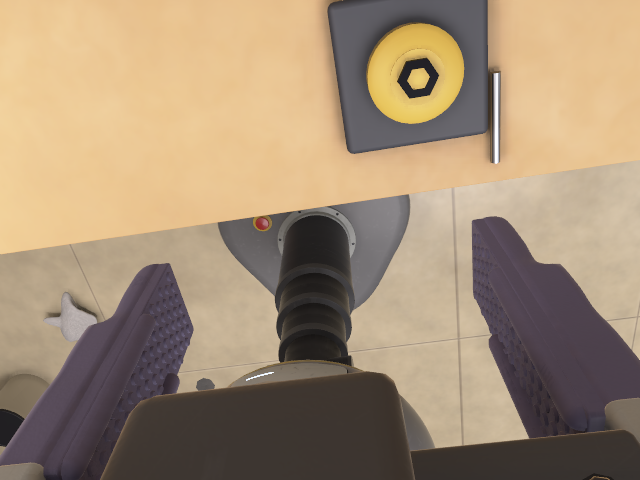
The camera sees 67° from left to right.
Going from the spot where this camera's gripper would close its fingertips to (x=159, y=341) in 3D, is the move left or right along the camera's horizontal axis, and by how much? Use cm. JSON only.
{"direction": "left", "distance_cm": 4.7}

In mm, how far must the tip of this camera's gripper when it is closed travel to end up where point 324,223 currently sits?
978

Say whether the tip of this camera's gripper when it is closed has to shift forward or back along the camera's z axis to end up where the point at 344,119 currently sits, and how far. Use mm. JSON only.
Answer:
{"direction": "forward", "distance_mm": 313}

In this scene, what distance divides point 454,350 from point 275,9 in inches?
59.36

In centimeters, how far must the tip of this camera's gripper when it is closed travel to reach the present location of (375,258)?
109.9

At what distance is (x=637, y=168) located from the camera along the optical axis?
1.399 m

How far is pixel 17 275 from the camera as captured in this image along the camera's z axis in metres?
1.589

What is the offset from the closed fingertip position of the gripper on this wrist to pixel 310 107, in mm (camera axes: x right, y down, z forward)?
(-11, -144, 326)

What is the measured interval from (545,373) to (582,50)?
1.523 feet

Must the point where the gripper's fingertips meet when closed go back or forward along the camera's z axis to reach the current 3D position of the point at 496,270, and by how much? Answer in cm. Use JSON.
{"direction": "back", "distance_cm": 3.5}

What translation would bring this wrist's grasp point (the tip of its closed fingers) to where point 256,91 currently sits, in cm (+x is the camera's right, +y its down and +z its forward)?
(-6.4, -15.8, 31.9)

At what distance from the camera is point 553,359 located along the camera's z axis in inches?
3.68

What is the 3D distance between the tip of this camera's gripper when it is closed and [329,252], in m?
0.863

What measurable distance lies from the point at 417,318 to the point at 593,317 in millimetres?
1601

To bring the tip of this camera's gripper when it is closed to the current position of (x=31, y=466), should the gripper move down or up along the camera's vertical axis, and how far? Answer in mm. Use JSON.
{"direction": "down", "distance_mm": 29}

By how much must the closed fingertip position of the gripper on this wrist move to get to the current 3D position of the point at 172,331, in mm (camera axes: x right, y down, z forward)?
(-47, 16, -8)

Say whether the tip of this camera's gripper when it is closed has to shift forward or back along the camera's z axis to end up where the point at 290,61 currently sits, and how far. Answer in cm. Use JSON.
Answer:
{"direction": "forward", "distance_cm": 30.5}

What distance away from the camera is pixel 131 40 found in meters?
0.456

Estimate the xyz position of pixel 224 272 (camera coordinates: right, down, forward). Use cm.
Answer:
(-31.1, 10.6, 157.7)

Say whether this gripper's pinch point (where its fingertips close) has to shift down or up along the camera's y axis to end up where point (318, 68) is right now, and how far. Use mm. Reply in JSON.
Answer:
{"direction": "up", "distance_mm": 177}
